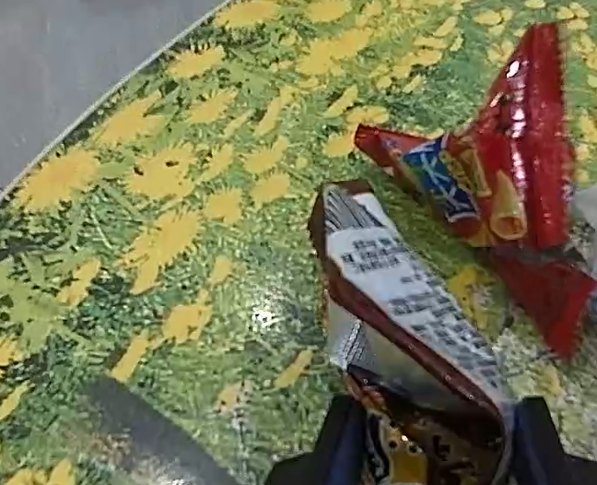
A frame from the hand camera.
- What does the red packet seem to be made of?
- It seems to be made of shiny, crinkled plastic film.
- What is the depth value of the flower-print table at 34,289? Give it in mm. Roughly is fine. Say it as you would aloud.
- one hundred seventy-four millimetres
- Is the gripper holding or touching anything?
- Yes, it seems to have a brown and silver snack wrapper between its dark fingers.
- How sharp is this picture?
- It is fairly soft and grainy, so the small print on the packaging is hard to read.
